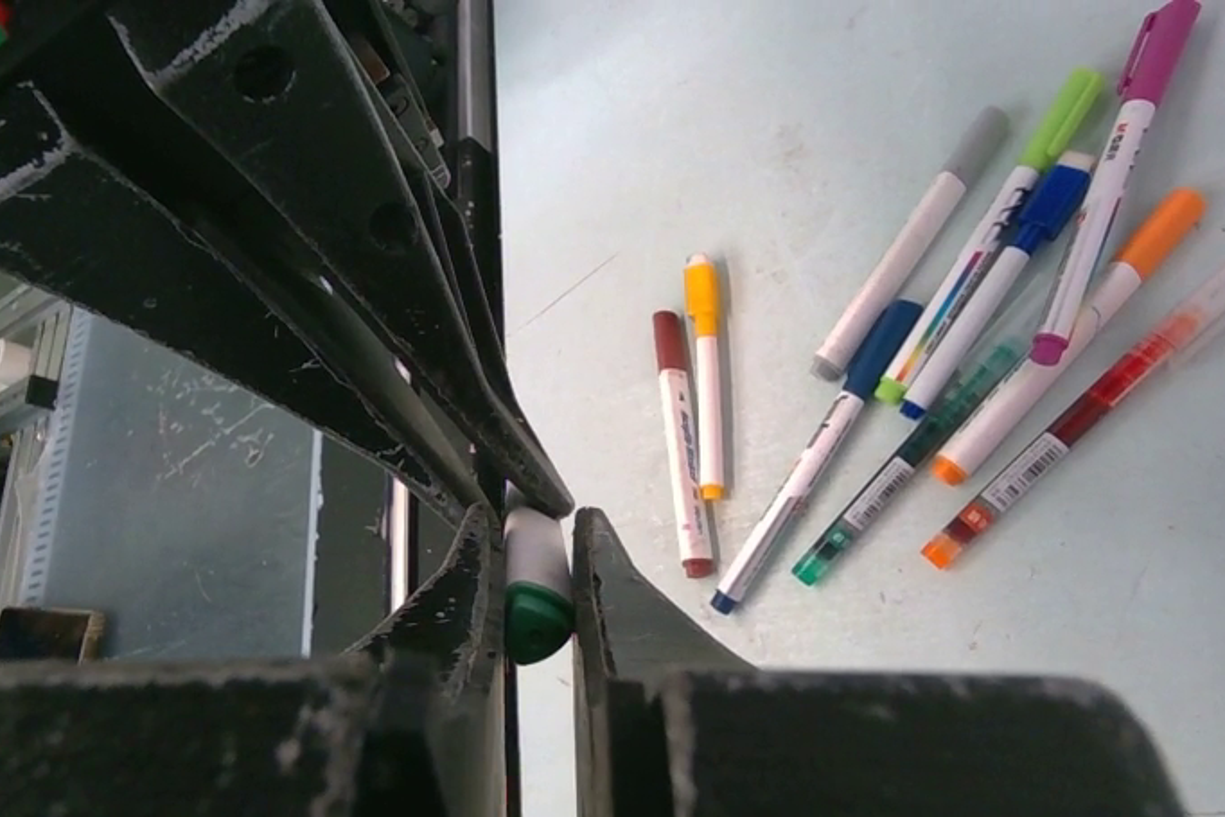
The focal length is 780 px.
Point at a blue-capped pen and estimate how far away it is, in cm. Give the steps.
Location: (1051, 207)
Endpoints: (903, 414), (1088, 155)
Size in the image = sqrt((1088 - 903)^2 + (414 - 155)^2) = 318 px
Real size: about 11.1 cm
Depth = focal length * real size / size in the image = 780 * 11.1 / 318 = 27.2 cm
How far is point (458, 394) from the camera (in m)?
0.143
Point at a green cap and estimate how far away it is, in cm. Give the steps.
Location: (1082, 85)
Endpoints: (1033, 168), (1093, 70)
Size in the image = sqrt((1093 - 1033)^2 + (168 - 70)^2) = 115 px
Real size: about 4.1 cm
Depth = focal length * real size / size in the image = 780 * 4.1 / 115 = 27.8 cm
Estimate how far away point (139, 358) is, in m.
0.652
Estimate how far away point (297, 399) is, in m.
0.132
